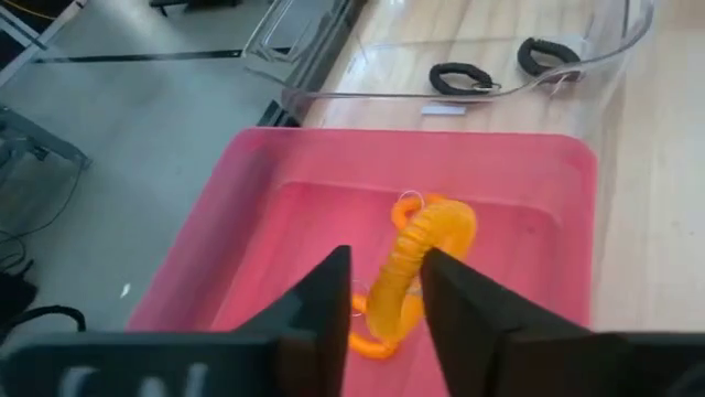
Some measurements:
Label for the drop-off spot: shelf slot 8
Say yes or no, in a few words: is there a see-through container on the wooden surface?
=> Yes, there is.
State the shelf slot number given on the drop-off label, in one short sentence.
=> The drop-off label gives shelf slot 8.
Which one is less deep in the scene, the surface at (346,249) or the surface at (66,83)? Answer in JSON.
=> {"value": "surface at (346,249)"}
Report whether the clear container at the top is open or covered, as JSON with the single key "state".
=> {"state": "open"}
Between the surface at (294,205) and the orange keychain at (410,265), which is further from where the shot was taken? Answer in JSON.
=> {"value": "surface at (294,205)"}
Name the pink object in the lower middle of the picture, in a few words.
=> A pink plastic tray
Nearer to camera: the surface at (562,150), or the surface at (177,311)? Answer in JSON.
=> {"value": "surface at (562,150)"}
